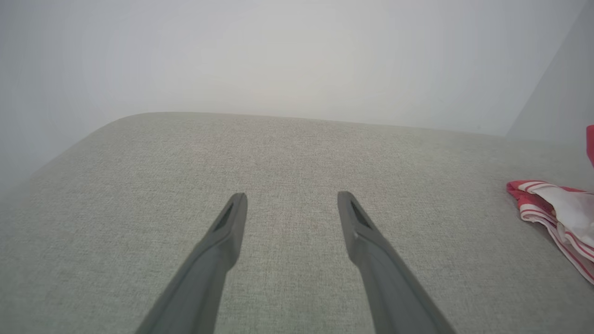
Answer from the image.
How far from the camera would you say point <271, 281> is?
a. 51 millimetres
b. 28 millimetres
c. 95 millimetres
d. 174 millimetres
=> d
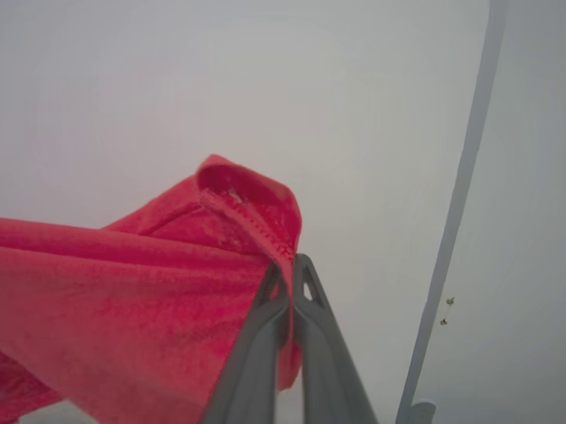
How far from the camera would you say point <334, 78> is?
a. 351 millimetres
b. 568 millimetres
=> a
